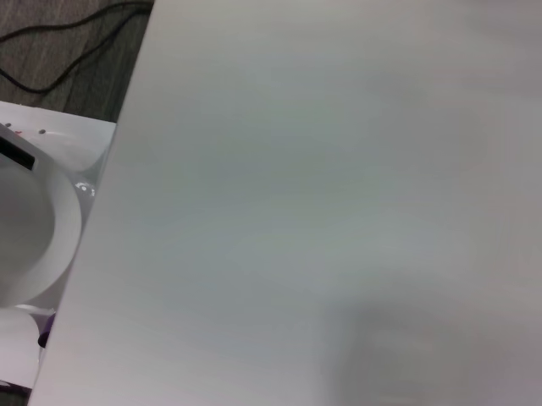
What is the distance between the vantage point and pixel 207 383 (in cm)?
20.2

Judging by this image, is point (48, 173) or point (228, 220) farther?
point (48, 173)

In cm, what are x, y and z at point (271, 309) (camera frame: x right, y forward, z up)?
(-0.2, 20.7, -4.3)

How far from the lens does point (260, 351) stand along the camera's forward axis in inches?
8.03

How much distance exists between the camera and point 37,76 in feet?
3.573

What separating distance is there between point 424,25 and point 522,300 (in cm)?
12.6

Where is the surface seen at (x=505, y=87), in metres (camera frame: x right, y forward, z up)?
(0.099, 0.225, 0.051)

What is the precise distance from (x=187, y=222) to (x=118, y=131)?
5.3 centimetres

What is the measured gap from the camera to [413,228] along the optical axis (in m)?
0.212

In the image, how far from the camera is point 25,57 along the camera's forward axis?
43.35 inches

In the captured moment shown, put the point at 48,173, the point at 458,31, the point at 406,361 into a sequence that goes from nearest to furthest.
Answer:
the point at 406,361, the point at 458,31, the point at 48,173

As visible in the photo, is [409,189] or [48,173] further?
[48,173]

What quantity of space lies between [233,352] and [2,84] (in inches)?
43.08

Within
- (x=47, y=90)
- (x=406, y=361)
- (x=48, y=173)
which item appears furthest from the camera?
(x=47, y=90)

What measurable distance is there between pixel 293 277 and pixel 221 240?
3.4cm

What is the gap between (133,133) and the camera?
0.754ft

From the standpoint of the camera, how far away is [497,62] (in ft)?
0.749

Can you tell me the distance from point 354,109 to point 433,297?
0.086 m

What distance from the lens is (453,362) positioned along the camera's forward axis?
0.651ft

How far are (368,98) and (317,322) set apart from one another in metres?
0.100

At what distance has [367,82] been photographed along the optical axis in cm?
22.9

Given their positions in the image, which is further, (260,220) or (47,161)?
(47,161)

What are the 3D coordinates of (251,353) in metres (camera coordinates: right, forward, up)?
(-0.010, 0.204, -0.059)
